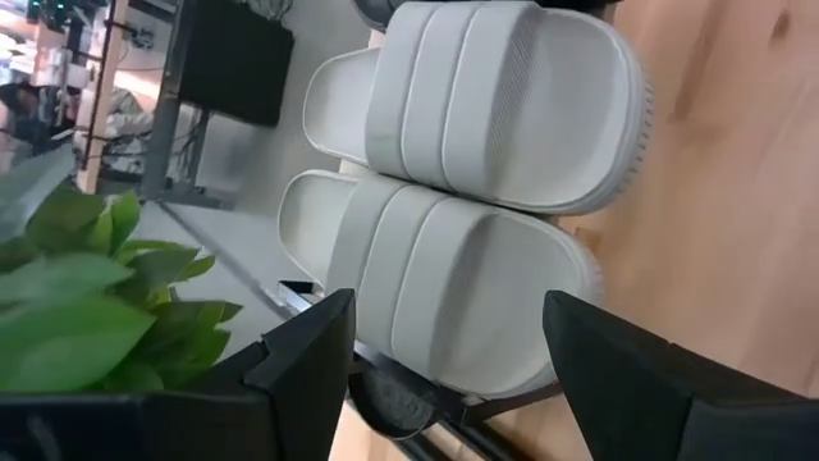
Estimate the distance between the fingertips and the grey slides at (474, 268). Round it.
My estimate: 3 in.
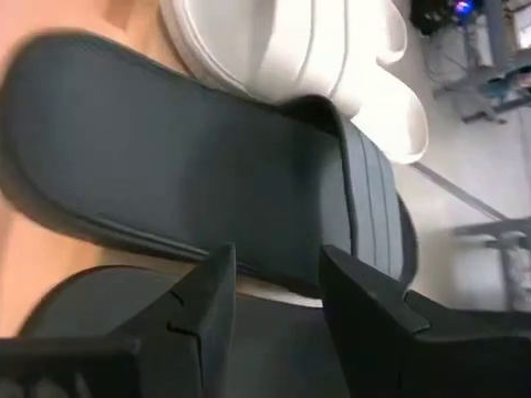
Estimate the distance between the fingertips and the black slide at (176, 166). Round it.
My estimate: 3 in.
